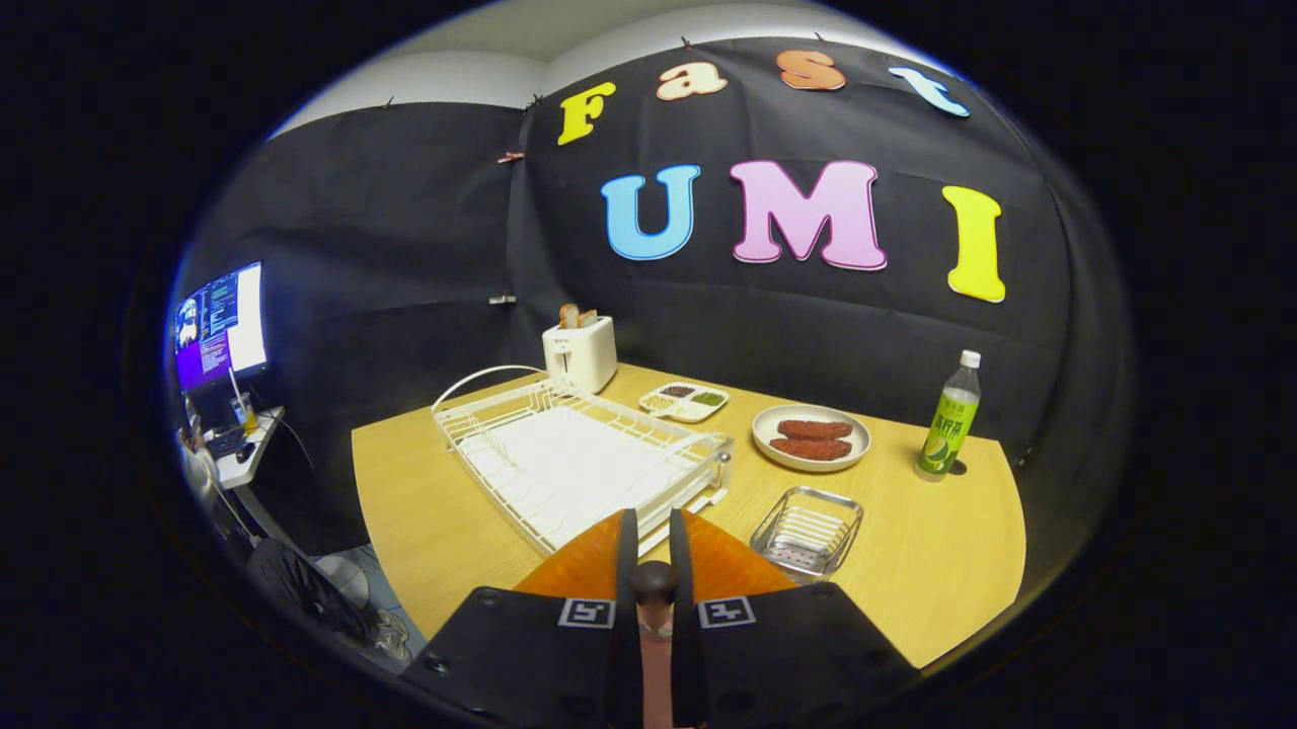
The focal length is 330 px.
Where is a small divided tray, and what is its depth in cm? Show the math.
Position in the image: (683, 401)
Edges: (644, 395), (720, 409)
Size in the image = √((720 − 644)² + (409 − 395)²) = 77 px
Real size ≈ 15.9 cm
Distance from the camera = focal length × real size / size in the image = 330 × 15.9 / 77 = 68.1 cm
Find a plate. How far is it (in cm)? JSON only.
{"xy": [814, 457], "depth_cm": 43.2}
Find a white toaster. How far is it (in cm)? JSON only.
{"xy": [579, 351], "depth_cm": 66.7}
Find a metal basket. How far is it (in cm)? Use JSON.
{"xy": [808, 532], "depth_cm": 26.9}
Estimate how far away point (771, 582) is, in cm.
7.8
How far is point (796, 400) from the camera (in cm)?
72.4
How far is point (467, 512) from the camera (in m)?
0.337
